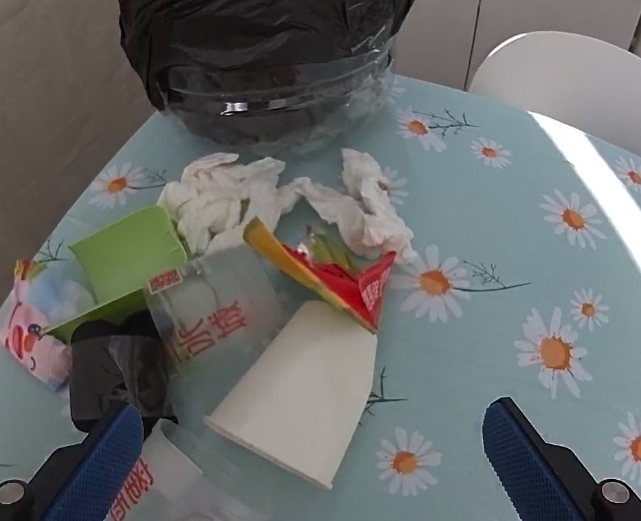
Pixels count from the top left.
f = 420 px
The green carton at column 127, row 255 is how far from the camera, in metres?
Approx. 0.301 metres.
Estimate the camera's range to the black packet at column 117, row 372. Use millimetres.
Approx. 213 millimetres.
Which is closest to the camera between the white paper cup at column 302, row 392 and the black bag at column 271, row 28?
The white paper cup.
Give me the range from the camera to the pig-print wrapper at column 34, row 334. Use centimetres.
Approx. 25.8 centimetres.
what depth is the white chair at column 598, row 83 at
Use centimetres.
Approx. 41.9 centimetres.
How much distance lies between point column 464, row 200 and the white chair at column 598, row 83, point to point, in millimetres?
Approx. 300 millimetres.
